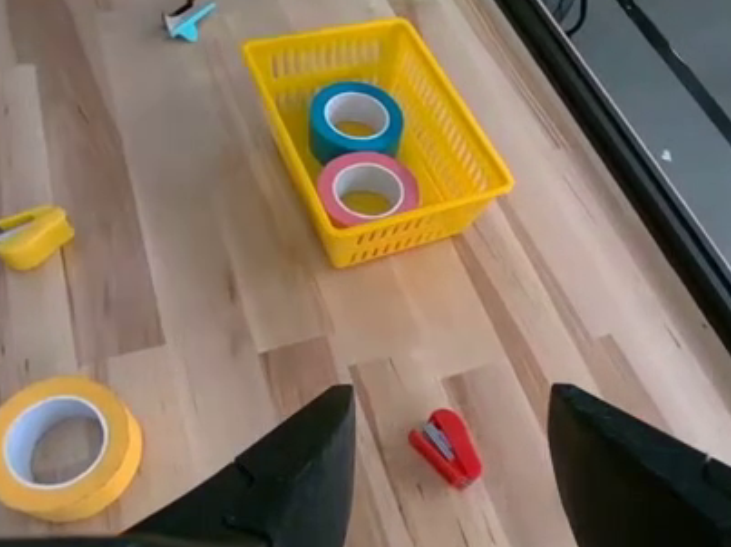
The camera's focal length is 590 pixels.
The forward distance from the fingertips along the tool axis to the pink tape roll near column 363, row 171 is 27 centimetres.
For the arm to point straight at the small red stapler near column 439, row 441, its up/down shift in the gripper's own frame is 11 centimetres down.
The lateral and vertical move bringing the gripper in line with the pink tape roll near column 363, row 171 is 3 centimetres to the left and 1 centimetre up.
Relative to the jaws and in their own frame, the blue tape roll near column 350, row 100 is 4 centimetres to the left, 5 centimetres up and 30 centimetres forward.
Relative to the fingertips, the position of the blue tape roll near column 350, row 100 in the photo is higher.
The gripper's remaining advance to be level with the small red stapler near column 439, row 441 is 16 centimetres.
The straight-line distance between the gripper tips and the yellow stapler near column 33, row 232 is 29 centimetres.
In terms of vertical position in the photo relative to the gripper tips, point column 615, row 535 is further down.
